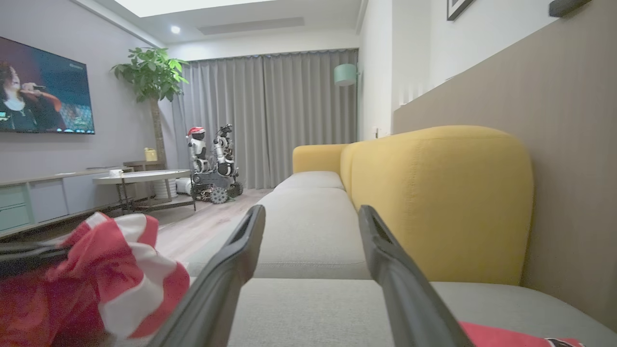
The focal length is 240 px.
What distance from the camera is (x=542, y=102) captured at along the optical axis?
514mm

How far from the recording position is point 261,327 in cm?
33.7

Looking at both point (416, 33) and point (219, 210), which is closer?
point (416, 33)

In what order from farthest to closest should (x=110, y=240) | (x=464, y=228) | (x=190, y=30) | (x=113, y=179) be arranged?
(x=190, y=30)
(x=113, y=179)
(x=464, y=228)
(x=110, y=240)

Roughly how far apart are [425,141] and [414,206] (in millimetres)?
153

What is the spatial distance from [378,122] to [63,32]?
3.14 meters

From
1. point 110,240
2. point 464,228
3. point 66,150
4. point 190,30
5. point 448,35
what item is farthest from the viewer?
point 190,30

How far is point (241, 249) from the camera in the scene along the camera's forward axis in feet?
0.27

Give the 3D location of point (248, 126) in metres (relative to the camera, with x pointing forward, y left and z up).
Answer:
(3.823, 0.986, 1.064)

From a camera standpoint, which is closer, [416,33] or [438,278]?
[438,278]

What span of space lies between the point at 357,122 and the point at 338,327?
364.2cm

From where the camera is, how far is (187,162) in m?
3.96

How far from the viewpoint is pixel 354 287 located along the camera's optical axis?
17.72 inches

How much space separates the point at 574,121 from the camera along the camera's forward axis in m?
0.44

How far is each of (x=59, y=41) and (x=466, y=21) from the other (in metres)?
3.36

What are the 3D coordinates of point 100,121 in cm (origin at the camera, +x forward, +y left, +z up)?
(255.7, 231.7, 79.3)

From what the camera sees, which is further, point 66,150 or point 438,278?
point 66,150

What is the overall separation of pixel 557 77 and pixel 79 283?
0.84 m

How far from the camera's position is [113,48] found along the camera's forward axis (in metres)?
2.69

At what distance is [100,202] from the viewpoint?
220.1 centimetres

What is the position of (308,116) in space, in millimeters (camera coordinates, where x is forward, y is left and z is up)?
(3717, 16, 1192)

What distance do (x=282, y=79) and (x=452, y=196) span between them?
366.0 centimetres

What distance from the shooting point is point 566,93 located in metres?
0.45
